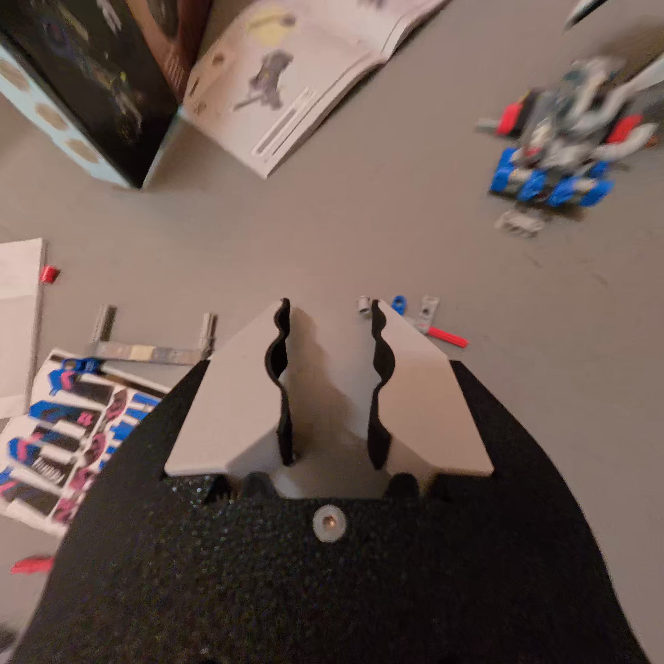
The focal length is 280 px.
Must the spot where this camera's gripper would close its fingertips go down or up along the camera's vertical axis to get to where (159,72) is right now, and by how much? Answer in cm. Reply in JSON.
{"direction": "up", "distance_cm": 14.5}

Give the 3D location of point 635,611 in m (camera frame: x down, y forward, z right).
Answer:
(0.131, 0.131, 0.143)

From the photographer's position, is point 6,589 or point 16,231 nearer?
point 6,589

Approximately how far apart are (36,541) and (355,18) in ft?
1.246

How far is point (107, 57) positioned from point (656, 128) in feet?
1.137

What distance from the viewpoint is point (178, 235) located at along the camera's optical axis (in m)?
0.175

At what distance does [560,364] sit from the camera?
159 millimetres

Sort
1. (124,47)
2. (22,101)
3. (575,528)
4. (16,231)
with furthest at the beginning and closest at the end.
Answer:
(16,231) → (124,47) → (22,101) → (575,528)

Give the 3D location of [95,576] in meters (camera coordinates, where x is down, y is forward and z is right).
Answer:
(0.041, 0.047, -0.040)

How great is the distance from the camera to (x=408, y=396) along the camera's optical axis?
0.266 ft

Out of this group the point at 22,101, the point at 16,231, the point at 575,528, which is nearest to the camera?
the point at 575,528

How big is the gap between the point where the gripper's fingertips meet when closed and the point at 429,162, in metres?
0.126

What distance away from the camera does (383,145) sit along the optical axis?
193mm

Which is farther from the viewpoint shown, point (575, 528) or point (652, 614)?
point (652, 614)

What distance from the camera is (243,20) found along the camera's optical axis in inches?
8.09

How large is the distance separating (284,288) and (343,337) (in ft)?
0.153

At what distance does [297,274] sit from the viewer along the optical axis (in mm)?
170

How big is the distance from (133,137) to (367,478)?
23.4cm

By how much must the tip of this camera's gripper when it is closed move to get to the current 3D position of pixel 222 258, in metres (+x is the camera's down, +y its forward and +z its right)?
(-0.031, 0.019, -0.068)

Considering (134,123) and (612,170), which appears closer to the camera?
(134,123)

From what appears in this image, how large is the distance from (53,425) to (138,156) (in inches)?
6.38

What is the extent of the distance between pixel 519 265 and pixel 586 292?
4.2cm

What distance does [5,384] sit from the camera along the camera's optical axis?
5.91 inches

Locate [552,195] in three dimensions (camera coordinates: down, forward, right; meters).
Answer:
(-0.080, 0.164, 0.130)

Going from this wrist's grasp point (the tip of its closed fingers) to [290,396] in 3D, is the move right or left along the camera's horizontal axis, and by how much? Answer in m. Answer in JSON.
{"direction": "left", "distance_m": 0.023}

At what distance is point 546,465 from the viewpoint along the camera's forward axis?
0.064 meters

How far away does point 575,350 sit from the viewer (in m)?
0.161
